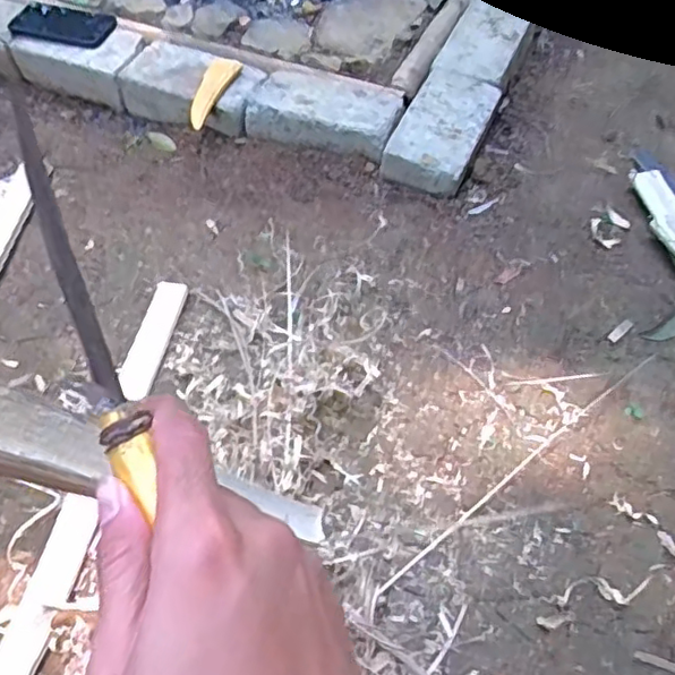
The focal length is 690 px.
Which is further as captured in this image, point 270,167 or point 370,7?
point 370,7

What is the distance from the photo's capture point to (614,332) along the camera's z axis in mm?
796

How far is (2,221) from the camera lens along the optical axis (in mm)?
952

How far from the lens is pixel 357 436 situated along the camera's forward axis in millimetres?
732

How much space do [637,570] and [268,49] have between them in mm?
896

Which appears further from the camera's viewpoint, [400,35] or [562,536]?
[400,35]

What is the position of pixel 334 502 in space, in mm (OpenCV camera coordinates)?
(-3, 165, 691)

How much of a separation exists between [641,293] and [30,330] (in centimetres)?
75.0

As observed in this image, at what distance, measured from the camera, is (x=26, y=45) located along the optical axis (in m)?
1.078

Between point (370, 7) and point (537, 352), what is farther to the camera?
point (370, 7)

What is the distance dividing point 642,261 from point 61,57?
0.892 m

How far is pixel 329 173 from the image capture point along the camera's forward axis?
944 millimetres

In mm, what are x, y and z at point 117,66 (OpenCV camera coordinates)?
(-332, -408, 1038)

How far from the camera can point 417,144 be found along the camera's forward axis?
0.909 meters

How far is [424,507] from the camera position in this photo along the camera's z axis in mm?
682

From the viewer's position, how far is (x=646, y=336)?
0.791 metres

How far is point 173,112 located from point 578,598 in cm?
83.5

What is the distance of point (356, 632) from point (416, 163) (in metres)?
0.574

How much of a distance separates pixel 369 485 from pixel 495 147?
541 mm

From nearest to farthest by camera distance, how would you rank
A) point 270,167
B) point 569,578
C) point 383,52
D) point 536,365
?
1. point 569,578
2. point 536,365
3. point 270,167
4. point 383,52

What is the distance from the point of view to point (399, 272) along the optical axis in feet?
2.794

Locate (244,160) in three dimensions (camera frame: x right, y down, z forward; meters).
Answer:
(-0.133, -0.253, 0.983)

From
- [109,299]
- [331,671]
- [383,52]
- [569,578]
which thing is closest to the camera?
[331,671]
